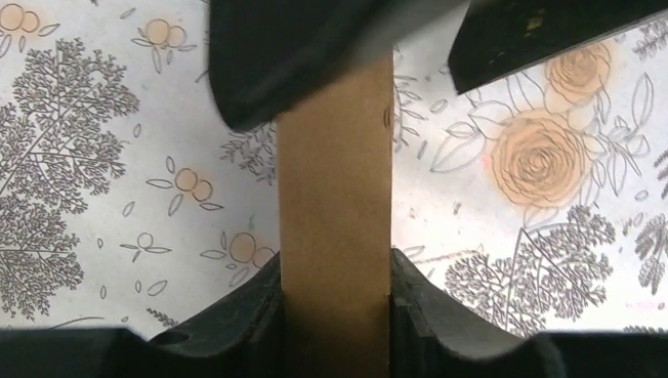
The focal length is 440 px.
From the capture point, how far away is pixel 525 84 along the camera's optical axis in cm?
17.7

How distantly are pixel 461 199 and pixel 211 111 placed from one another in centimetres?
10.9

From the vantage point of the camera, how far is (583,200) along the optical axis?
0.179 meters

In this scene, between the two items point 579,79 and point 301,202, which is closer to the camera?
point 301,202

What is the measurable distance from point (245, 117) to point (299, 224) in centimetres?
3.4

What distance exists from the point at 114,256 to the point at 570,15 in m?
0.189

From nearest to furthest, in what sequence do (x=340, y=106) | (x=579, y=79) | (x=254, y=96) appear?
(x=254, y=96), (x=340, y=106), (x=579, y=79)

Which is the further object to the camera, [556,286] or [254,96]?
[556,286]

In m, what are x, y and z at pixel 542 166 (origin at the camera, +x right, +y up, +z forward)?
(0.087, 0.009, 0.179)

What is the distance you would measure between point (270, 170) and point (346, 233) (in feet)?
0.304

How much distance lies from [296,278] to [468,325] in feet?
0.128

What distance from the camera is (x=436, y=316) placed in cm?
8.5

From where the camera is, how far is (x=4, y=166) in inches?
7.44

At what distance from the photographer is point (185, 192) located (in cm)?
18.6

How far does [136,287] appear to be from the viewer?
0.623 ft

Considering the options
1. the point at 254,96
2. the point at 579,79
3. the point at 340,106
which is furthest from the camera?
the point at 579,79

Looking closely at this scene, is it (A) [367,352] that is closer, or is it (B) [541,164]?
(A) [367,352]

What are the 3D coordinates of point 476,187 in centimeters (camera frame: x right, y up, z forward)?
(6.0, 0.0, 18.1)

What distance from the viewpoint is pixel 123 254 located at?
0.621 ft

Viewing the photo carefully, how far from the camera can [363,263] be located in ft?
0.323

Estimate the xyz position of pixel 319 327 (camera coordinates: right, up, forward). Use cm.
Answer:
(-0.3, -3.2, 10.0)

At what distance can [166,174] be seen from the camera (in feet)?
0.611

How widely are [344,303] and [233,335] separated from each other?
32mm
